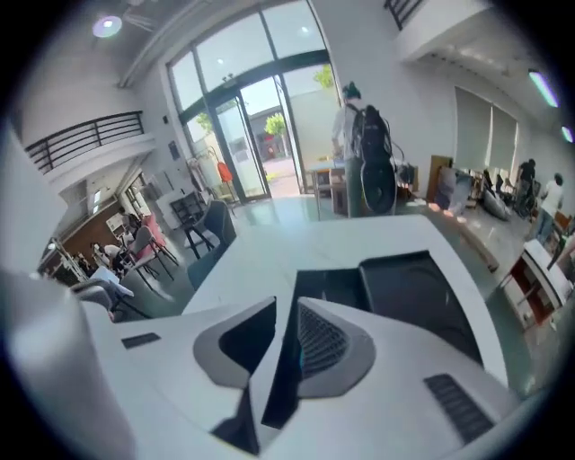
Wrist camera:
[request] What depth does the camera see the spot at pixel (356, 161) at?
[reply] ~1.07 meters
[request] What depth does the camera see the spot at pixel (322, 197) at?
[reply] ~2.64 meters
[request] What depth does the camera see the spot at pixel (181, 215) at?
[reply] ~3.24 meters
